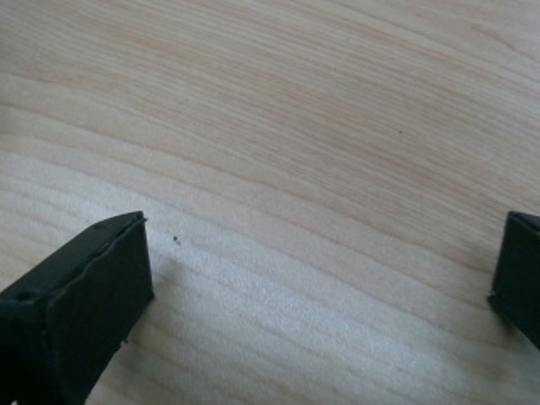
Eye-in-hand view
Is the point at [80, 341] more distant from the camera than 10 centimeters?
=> No.
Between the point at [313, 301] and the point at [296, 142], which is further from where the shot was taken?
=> The point at [296, 142].
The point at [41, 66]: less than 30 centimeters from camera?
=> Yes.
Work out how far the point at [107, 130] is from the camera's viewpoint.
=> 12.4 centimeters.
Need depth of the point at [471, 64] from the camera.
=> 13.1 centimeters.
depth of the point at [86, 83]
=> 13.4 centimeters.
